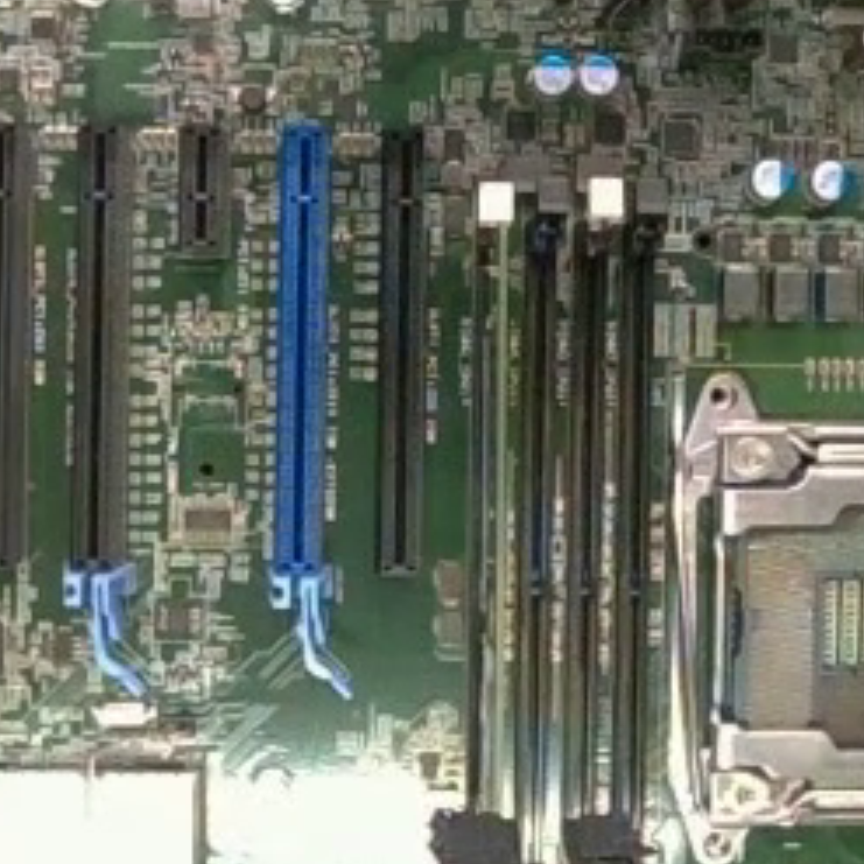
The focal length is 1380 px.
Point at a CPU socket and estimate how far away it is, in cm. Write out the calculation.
Location: (848, 627)
Edge pixels: (860, 425), (860, 823)
Size in pixels = 823 - 425 = 398 px
True size ≈ 8.3 cm
Depth = focal length × true size / size in pixels = 1380 × 8.3 / 398 = 28.8 cm
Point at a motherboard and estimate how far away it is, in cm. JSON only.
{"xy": [358, 390], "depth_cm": 28.7}
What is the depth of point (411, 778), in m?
0.29
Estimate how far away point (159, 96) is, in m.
0.29
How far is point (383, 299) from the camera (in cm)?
28.6
